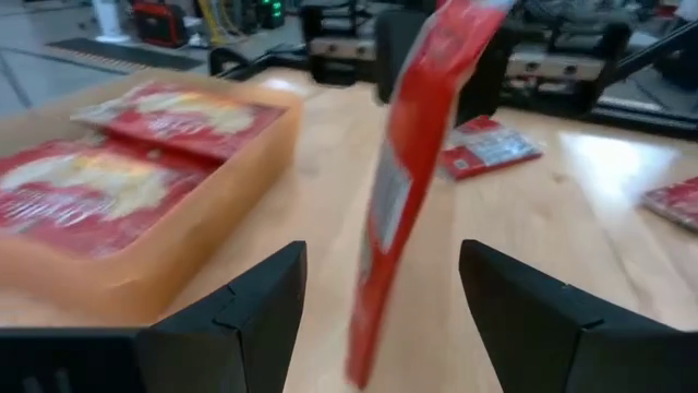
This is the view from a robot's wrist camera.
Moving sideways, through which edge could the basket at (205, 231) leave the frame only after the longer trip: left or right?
right
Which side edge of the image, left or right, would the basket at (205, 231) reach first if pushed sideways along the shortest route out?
left
